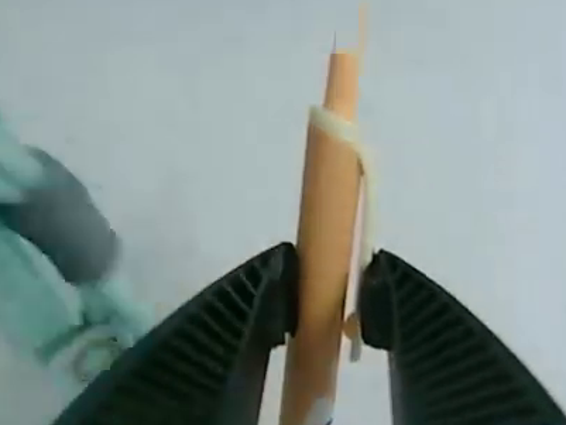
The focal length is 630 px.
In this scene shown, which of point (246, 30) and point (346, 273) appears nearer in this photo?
point (346, 273)

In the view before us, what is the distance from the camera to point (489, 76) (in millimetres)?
334

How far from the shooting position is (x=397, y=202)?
0.998 feet

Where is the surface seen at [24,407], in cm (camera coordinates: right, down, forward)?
(-10.0, 7.5, 26.7)

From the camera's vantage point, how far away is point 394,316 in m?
0.11

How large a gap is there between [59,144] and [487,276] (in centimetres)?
21.3

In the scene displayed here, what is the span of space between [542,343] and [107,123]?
23.0 centimetres

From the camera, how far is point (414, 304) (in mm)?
116

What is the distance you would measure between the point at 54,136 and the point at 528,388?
0.921 ft

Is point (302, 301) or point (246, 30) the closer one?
point (302, 301)

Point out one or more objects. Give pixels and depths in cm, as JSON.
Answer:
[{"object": "pen", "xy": [323, 194], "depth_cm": 13.2}]

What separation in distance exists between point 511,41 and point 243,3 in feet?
0.50

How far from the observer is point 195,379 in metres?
0.10

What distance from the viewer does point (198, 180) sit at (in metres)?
0.31

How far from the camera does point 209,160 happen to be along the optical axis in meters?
0.32

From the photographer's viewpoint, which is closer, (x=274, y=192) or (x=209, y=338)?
(x=209, y=338)

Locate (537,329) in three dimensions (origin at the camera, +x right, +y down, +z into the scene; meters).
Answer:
(0.113, 0.052, 0.278)

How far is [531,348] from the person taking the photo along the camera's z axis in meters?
0.27
